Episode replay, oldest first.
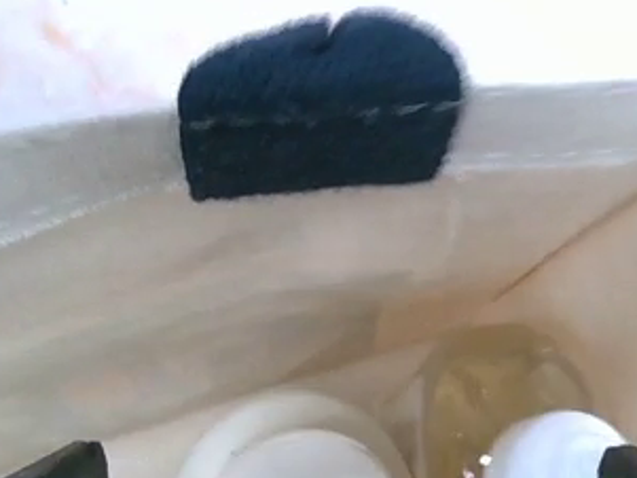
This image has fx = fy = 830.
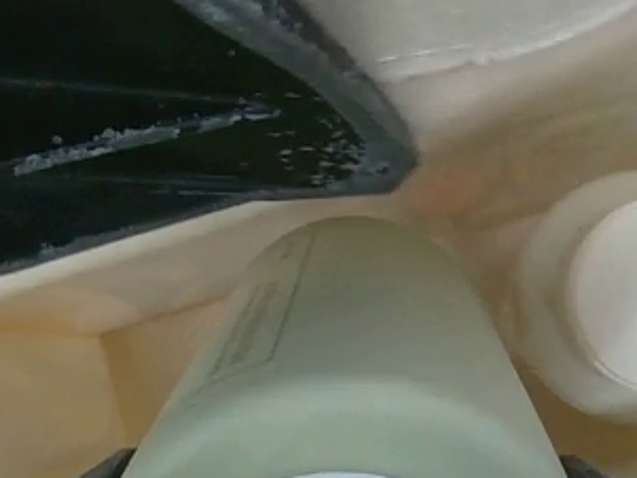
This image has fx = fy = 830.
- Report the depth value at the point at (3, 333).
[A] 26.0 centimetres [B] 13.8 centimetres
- A
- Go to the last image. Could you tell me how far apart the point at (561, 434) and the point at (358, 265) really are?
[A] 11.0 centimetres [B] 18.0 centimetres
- A
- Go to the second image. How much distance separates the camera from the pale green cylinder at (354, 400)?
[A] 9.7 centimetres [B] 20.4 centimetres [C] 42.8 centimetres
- A
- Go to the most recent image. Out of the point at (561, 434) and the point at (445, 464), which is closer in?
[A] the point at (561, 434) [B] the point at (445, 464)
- B
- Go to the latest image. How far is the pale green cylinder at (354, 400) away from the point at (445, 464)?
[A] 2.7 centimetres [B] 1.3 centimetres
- B
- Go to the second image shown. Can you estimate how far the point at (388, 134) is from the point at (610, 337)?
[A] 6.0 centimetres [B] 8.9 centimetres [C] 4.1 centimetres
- B
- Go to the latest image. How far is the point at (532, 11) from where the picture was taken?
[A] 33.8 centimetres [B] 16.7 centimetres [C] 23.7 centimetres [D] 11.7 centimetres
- D
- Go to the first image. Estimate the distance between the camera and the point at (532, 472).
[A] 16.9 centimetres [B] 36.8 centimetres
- A
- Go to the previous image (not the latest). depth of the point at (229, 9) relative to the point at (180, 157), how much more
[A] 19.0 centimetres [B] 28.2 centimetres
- B
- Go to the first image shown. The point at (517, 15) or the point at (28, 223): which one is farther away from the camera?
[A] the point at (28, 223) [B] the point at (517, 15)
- B
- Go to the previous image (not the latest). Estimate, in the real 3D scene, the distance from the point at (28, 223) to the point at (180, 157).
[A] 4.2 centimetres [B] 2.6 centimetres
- B
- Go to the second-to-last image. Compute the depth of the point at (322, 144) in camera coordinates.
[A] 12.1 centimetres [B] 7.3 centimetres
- A
